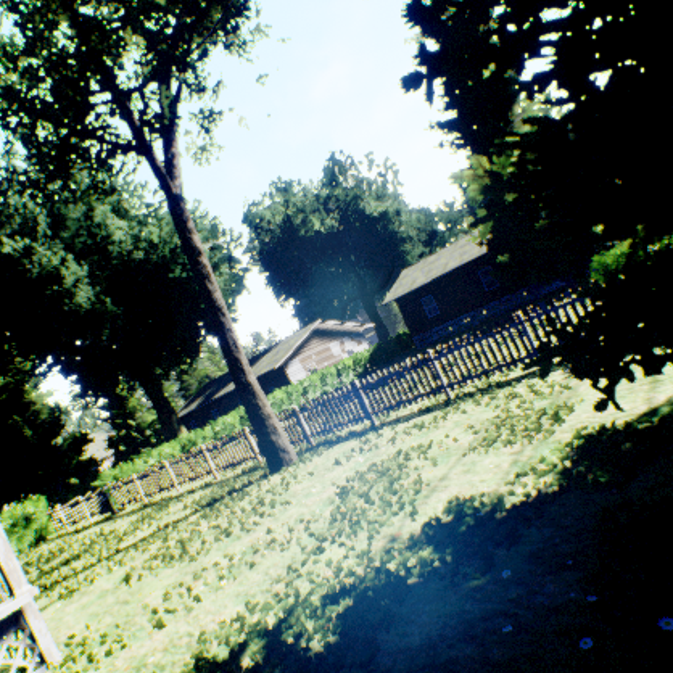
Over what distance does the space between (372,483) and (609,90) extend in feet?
21.2

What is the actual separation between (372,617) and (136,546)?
10081mm

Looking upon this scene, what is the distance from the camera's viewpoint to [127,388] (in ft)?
175

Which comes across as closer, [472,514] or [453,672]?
[453,672]

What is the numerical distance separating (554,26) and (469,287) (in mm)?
35034

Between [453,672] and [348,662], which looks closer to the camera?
[453,672]

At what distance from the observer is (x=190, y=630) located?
19.8ft

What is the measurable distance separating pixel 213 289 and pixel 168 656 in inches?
417

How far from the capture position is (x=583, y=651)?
117 inches

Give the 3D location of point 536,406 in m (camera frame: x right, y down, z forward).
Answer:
(3.45, 1.22, 8.77)

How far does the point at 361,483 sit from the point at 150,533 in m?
7.82

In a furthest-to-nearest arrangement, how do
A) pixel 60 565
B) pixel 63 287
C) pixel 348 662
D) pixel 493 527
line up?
pixel 63 287 > pixel 60 565 > pixel 493 527 > pixel 348 662

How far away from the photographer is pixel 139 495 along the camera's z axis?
22.1m

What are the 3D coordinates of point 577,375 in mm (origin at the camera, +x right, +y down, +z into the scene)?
(2062, 347, 4371)

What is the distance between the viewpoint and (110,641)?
6.93m

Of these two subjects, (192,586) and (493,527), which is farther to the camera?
(192,586)

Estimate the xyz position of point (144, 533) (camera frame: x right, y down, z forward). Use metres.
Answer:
(-5.48, 5.64, 14.51)

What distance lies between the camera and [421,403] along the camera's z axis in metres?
14.8

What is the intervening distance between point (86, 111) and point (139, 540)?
10766 mm

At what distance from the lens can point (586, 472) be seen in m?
5.34

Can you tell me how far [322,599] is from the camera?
5165 mm

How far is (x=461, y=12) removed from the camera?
3.62 meters

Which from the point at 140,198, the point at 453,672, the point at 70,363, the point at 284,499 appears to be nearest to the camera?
the point at 453,672
